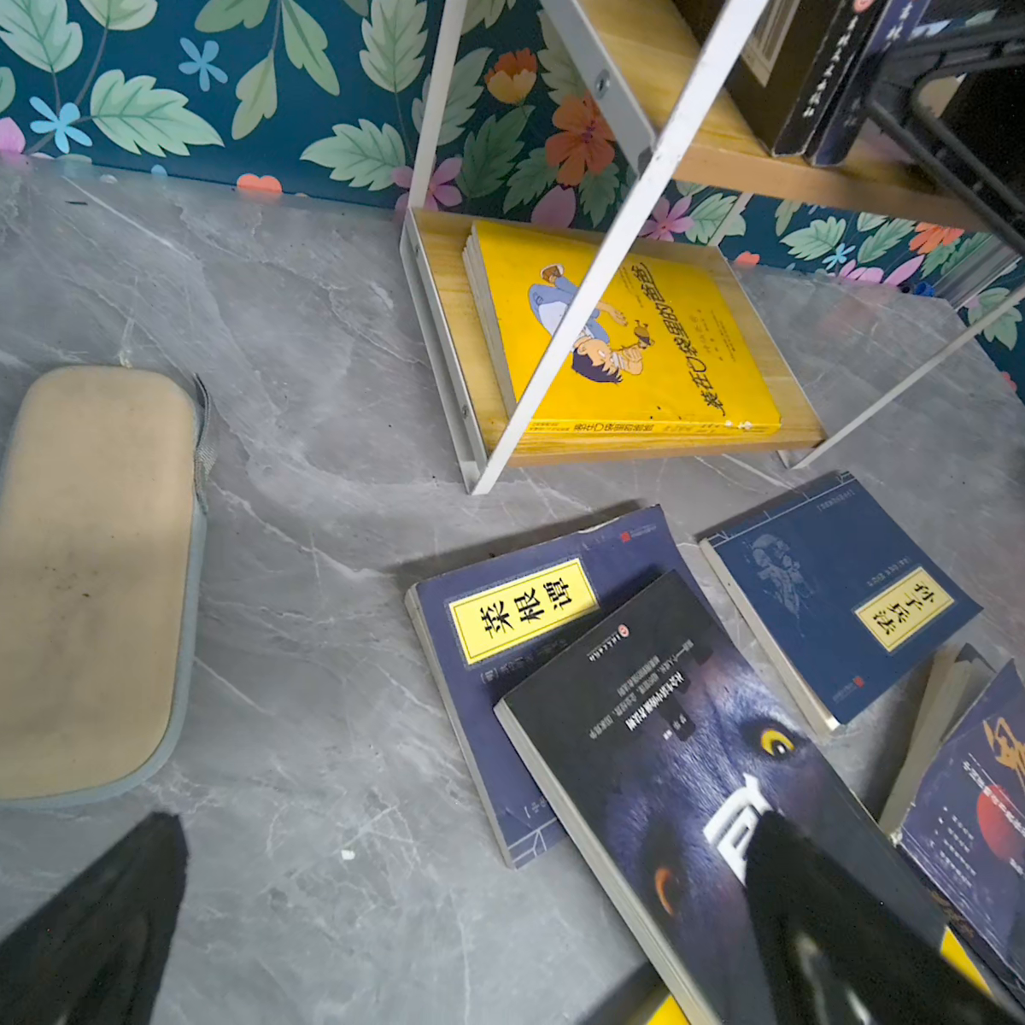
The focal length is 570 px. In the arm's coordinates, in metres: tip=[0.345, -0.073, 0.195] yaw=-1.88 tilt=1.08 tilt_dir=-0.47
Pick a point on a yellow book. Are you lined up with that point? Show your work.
Yellow book: at (623, 338)
Spot straight below the gripper: (333, 900)
Error right in the picture ≈ 0.150 m
Error up in the picture ≈ 0.301 m
Picture right, in the arm's axes = (cos(yaw), sin(yaw)) = (cos(-1.88), sin(-1.88)) = (-0.304, -0.953)
Picture up, in the arm's axes = (-sin(yaw), cos(yaw)) = (0.953, -0.304)
Move = error right × picture right + error up × picture up = 0.150 × (-0.304, -0.953) + 0.301 × (0.953, -0.304) = (0.241, -0.234) m
New position = tip + move = (0.345, -0.073) + (0.241, -0.234) = (0.586, -0.307) m
Distance to move = √(0.241² + (-0.234)²) = 0.336 m
Lined up (within 0.02 m)? 0.336 ≥ 0.02, so no
